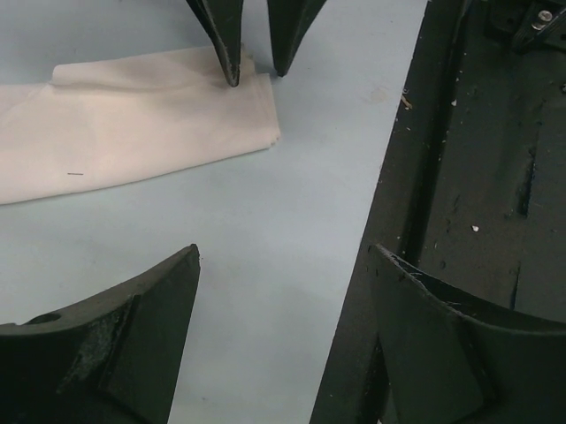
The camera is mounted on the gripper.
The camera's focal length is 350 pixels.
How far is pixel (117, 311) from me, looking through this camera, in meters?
~0.082 m.
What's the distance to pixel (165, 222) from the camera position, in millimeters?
~211 mm.
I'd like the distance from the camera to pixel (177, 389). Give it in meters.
~0.187 m.
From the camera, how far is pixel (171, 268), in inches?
~4.6 in.
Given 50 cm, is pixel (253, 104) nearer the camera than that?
Yes.
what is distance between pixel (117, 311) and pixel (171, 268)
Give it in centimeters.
~3.5 cm.
